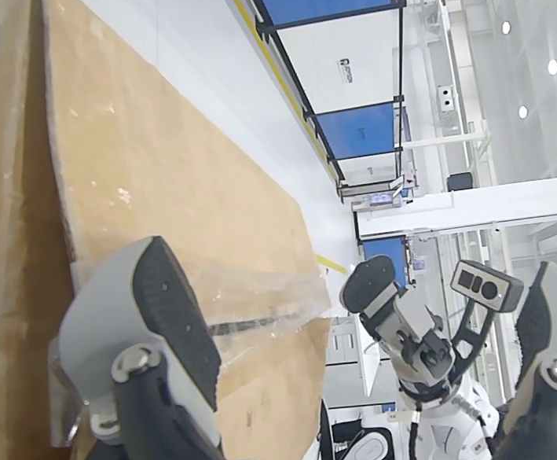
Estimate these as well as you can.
How much greater is the camera distance to the spot at pixel (65, 425) than to the spot at pixel (111, 305)?
Answer: 2.1 cm.
Can you measure the spot at pixel (4, 410) to the spot at pixel (65, 425)?
Answer: 1.5 cm.
From where the camera stands, is the spot at pixel (305, 187) or the spot at pixel (106, 284) closer?
A) the spot at pixel (106, 284) B) the spot at pixel (305, 187)
Answer: A
Depth to the spot at pixel (230, 238), please.
A) 19.1 cm B) 3.1 cm C) 5.7 cm D) 10.5 cm
Answer: A
